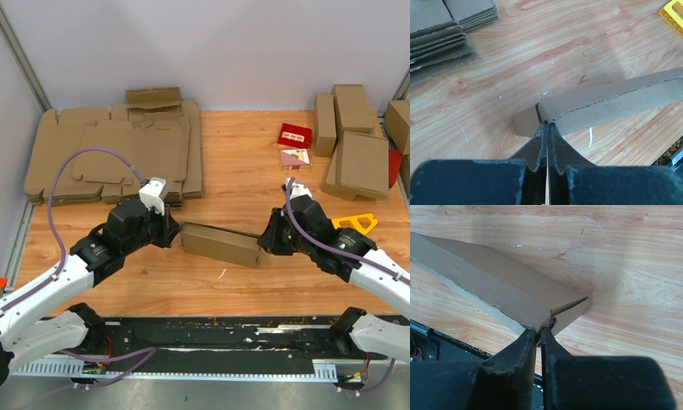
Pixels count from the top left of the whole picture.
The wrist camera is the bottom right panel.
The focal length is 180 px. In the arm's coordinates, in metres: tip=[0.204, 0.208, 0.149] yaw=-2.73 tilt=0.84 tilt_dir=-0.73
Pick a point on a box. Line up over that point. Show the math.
Box: at (490, 277)
Going straight down, the gripper lands at: (581, 307)
Gap right in the picture ≈ -0.048 m
Gap up in the picture ≈ 0.042 m
Picture right, in the arm's axes = (cos(yaw), sin(yaw)) = (cos(-2.73), sin(-2.73)) = (-0.916, -0.400)
Picture up, in the arm's axes = (-sin(yaw), cos(yaw)) = (0.400, -0.916)
Move = gap right * picture right + gap up * picture up = -0.048 * (-0.916, -0.400) + 0.042 * (0.400, -0.916) = (0.061, -0.019) m
Goal = tip + move = (0.204, 0.208) + (0.061, -0.019) = (0.265, 0.189) m
Length of the move = sqrt(0.061^2 + (-0.019)^2) = 0.064 m
Lined up before the move (within 0.02 m)? 0.064 >= 0.02, so no
